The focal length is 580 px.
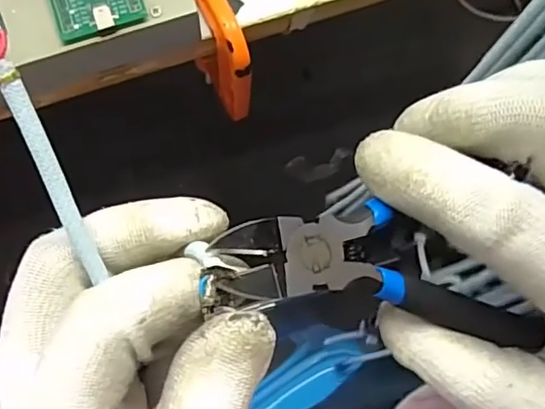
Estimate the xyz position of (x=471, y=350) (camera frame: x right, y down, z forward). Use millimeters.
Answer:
(53, 40, 158)

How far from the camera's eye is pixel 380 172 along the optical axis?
0.149m

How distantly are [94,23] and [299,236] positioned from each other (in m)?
0.167

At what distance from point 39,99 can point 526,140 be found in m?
0.234

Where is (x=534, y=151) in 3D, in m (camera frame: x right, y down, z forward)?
(0.062, -0.012, 0.145)

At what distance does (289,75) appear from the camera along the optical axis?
108.1 centimetres

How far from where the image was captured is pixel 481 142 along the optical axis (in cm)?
15.2

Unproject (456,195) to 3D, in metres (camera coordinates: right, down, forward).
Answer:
(0.043, -0.002, 0.140)

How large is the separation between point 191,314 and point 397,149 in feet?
0.215

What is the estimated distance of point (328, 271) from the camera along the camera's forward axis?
144 mm

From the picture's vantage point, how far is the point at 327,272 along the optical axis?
14.4cm

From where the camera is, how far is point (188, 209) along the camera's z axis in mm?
149

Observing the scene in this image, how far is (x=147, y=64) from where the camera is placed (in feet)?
0.949

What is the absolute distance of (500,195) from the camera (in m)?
0.139

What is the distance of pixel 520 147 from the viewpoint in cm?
14.6
